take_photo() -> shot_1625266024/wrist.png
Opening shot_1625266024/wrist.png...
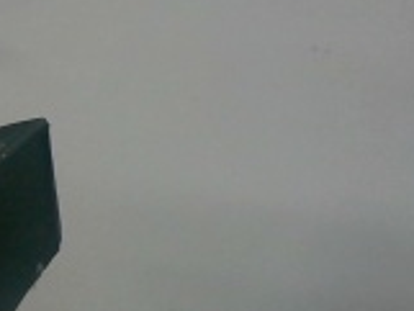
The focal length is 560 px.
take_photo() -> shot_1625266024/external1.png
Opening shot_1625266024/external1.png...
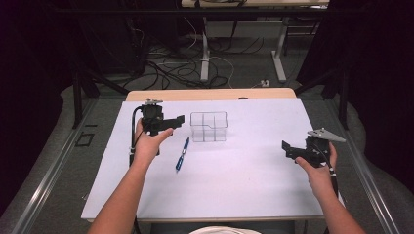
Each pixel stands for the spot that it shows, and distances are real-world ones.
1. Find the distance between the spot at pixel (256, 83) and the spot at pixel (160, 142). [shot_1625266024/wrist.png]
About 49mm.
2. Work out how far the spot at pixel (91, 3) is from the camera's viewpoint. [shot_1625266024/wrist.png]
298mm or so.
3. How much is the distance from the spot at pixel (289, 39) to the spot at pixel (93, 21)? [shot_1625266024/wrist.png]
roughly 102mm
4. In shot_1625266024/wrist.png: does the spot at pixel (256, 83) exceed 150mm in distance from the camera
Yes.
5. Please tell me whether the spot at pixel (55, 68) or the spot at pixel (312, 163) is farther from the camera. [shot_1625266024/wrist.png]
That would be the spot at pixel (55, 68).
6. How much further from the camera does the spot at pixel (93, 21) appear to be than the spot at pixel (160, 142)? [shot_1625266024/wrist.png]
Around 55mm, I think.
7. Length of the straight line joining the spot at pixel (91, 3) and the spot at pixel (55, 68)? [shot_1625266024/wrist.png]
It comes to 47mm.
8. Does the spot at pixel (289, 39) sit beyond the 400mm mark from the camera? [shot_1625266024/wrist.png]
No.
